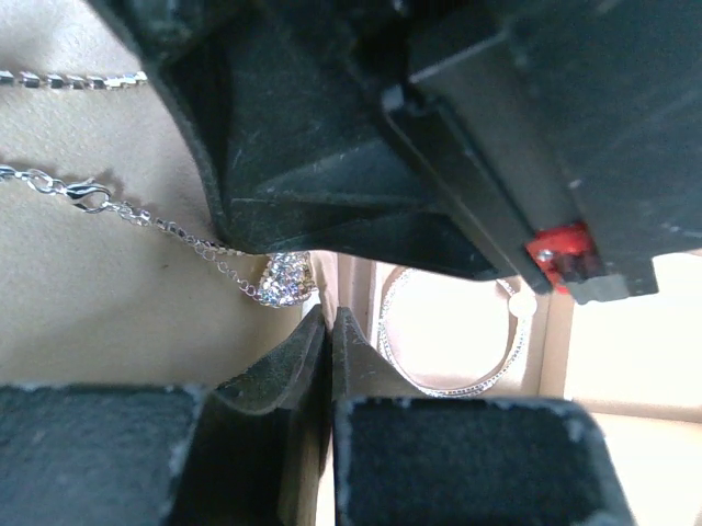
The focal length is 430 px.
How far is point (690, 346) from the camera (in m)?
0.19
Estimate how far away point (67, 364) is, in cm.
7.7
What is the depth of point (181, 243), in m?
0.10
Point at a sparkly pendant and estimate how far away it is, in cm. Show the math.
Pixel: (286, 285)
Opposite edges: (260, 281), (311, 277)
Apparent size = √((311 - 260)² + (281 - 277)²) = 51 px
Real size ≈ 1.6 cm
Distance from the camera = focal length × real size / apparent size = 430 × 1.6 / 51 = 13.5 cm
